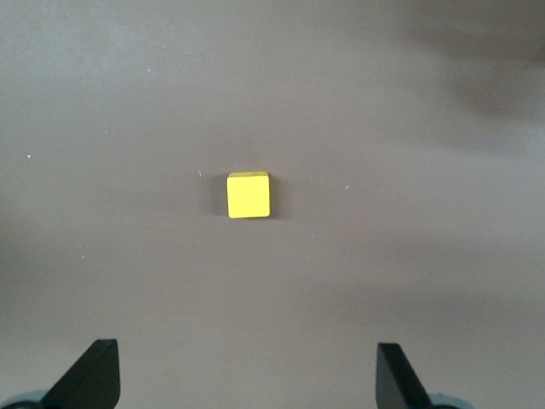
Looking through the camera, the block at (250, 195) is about 525 millimetres away.
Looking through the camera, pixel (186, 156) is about 565 millimetres away.
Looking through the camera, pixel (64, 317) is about 611 millimetres away.
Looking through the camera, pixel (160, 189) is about 574 millimetres away.
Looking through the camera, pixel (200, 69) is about 543 millimetres away.
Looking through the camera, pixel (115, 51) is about 539 millimetres away.
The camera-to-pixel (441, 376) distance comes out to 627 millimetres.
